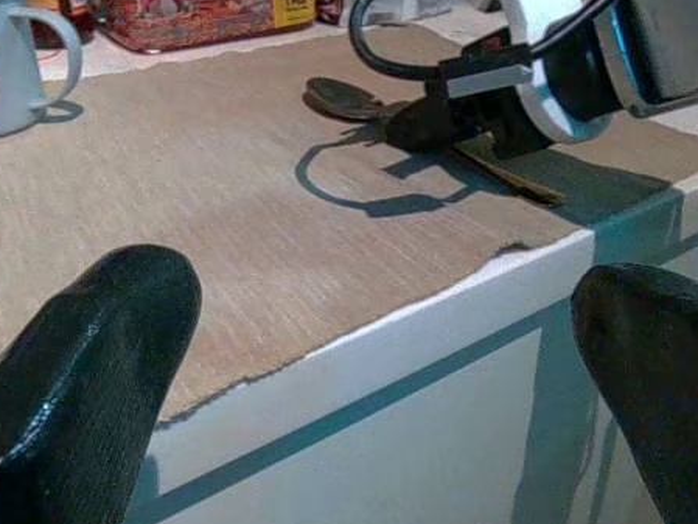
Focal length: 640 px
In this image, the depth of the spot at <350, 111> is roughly 385 mm.
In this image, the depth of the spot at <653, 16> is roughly 231 mm.
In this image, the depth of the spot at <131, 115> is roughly 382 mm.
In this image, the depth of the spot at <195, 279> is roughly 101 mm.
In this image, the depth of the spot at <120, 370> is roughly 75 mm.
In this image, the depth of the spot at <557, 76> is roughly 261 mm.
